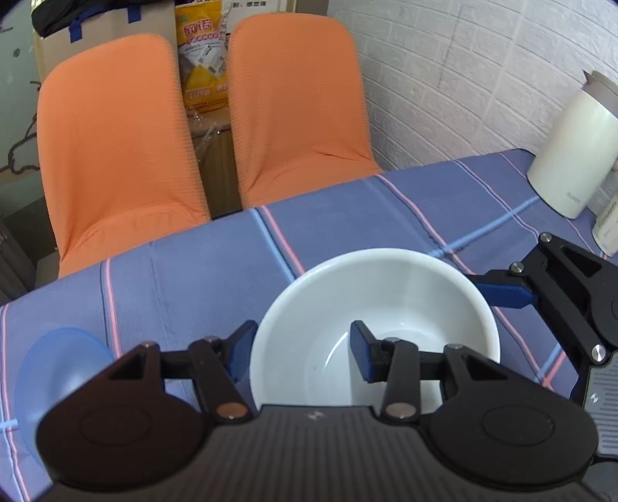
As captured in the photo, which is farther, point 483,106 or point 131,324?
point 483,106

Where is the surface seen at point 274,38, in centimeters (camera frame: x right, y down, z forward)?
(-10.0, -49.4, 50.7)

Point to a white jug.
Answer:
[568, 155]

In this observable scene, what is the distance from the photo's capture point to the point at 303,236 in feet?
0.82

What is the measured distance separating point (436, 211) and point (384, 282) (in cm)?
18.9

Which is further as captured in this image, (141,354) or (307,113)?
(307,113)

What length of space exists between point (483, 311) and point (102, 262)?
0.29 metres

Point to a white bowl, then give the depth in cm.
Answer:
[386,294], 15.1 cm

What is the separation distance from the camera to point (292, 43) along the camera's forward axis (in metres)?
0.53

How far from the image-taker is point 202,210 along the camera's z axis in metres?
0.58

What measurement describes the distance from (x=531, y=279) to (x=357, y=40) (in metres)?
1.00

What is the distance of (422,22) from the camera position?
1.771ft

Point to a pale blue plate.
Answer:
[58, 367]

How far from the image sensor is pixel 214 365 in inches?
3.08

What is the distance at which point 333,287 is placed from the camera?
0.14 meters

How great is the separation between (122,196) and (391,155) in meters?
0.79

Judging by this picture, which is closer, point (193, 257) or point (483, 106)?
point (193, 257)

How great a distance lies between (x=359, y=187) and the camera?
0.995 feet

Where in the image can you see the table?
(193,270)

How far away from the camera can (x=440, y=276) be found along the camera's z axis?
0.14 m

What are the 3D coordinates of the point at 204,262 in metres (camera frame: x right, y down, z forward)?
(-0.092, 0.005, 0.221)
